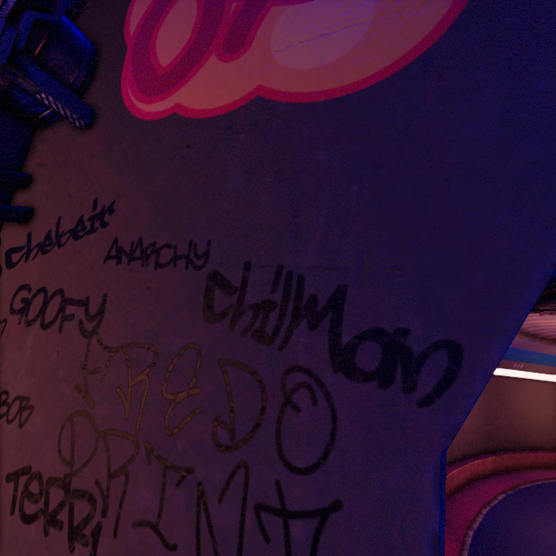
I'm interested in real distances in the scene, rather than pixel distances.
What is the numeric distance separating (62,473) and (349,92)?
3655mm

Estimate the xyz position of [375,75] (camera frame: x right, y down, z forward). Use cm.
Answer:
(71, -148, 202)

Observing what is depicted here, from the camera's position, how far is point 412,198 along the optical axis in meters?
1.74

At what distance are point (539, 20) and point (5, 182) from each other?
4.86 m

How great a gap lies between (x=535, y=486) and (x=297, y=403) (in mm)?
32267

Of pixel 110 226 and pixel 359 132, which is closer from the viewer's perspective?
pixel 359 132

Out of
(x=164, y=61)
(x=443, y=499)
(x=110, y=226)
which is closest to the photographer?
(x=443, y=499)

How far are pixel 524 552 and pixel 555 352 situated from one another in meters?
19.5

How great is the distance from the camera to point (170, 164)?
8.34 ft

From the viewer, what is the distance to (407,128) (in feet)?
6.07

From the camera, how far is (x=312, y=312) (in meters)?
1.79

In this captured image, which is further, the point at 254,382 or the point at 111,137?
the point at 111,137

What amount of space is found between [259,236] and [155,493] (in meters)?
1.90

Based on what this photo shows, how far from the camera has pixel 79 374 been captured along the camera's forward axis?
2.35 meters

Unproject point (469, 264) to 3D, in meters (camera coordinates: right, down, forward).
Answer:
(1.07, -0.07, 1.55)

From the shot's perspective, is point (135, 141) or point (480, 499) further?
point (480, 499)

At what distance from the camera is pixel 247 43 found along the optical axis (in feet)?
8.40

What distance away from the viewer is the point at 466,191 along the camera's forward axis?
1639 mm

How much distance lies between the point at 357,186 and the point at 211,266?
47.3 inches

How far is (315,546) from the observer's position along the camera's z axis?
1496mm

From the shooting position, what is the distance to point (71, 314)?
254cm

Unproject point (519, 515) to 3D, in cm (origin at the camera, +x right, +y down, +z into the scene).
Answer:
(1490, 1464, 1712)

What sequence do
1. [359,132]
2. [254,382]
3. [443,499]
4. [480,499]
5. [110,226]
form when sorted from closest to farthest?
[443,499]
[254,382]
[359,132]
[110,226]
[480,499]
